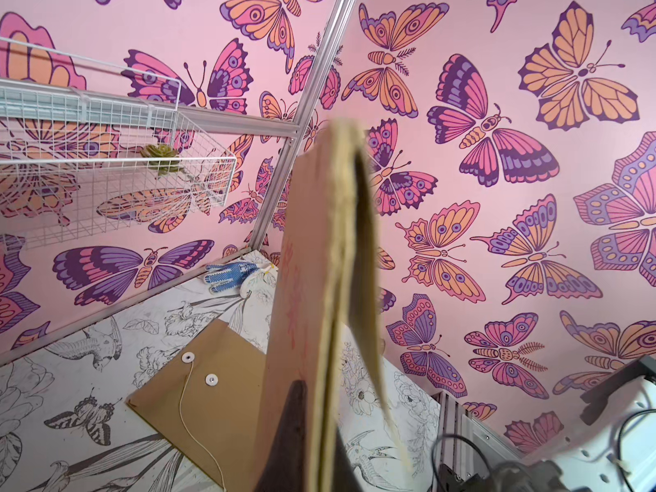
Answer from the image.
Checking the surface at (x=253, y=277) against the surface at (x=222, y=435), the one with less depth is the surface at (x=222, y=435).
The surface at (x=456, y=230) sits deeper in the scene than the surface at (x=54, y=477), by 36 cm.
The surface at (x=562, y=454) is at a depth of 30 cm.
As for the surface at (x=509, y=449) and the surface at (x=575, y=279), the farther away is the surface at (x=509, y=449).
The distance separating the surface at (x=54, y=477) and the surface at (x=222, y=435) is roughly 22 cm.
